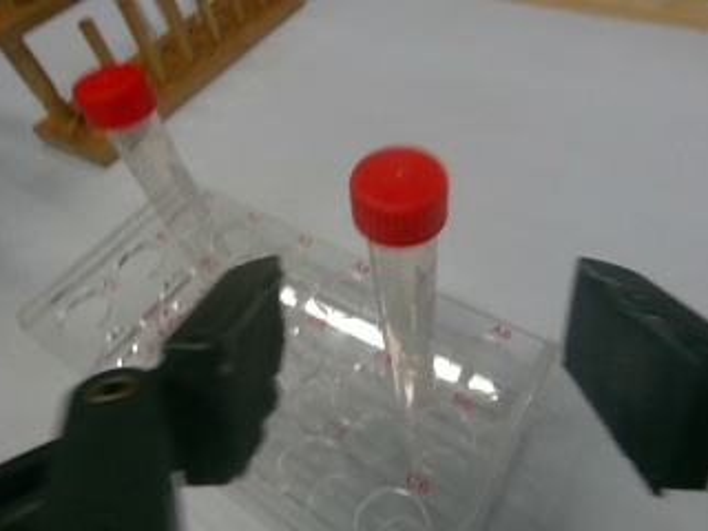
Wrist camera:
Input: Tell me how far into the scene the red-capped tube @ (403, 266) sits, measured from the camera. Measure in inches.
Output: It's roughly 4.3 inches from the lens.
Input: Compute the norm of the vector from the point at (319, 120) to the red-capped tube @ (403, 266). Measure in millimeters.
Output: 243 millimeters
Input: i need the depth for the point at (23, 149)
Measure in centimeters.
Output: The camera is 35.4 centimeters from the point at (23, 149).
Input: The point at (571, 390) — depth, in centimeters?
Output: Close to 19.3 centimeters.
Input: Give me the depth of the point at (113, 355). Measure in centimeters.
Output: 15.3 centimeters.
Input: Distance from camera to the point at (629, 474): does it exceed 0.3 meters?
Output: no
